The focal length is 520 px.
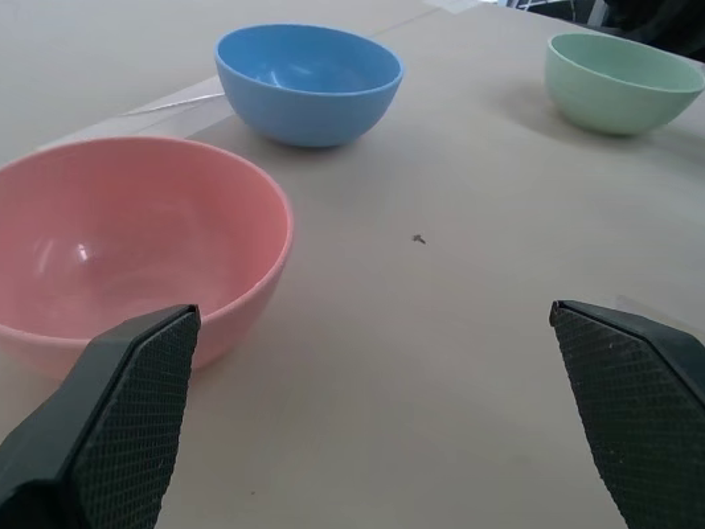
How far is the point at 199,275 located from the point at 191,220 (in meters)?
0.029

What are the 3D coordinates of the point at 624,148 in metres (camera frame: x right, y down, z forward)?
(0.230, -0.098, 0.450)

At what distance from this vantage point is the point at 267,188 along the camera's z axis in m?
0.231

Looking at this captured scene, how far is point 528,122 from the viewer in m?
0.467

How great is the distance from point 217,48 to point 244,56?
4.4cm

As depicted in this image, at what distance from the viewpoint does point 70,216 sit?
0.242m

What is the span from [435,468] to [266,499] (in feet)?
0.211

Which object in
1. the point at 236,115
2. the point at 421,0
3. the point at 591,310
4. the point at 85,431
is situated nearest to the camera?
the point at 85,431

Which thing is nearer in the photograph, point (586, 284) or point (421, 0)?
point (586, 284)

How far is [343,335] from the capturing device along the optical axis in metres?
0.246

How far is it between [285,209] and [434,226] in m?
0.134

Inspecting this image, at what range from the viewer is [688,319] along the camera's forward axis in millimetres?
293

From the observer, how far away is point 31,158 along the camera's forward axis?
225 mm

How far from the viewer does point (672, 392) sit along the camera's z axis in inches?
2.77

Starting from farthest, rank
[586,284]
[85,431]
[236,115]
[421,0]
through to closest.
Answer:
[421,0]
[236,115]
[586,284]
[85,431]

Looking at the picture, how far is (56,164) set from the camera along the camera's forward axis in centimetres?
23.3

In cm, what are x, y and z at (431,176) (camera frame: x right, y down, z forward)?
(5.6, -6.2, 37.2)

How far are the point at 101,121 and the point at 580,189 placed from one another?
35.5 centimetres

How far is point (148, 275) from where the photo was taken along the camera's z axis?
0.252 metres

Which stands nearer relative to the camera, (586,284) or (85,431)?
(85,431)

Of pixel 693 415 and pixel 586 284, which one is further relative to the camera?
pixel 586 284

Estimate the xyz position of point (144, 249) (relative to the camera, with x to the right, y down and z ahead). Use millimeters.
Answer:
(-104, -8, 257)
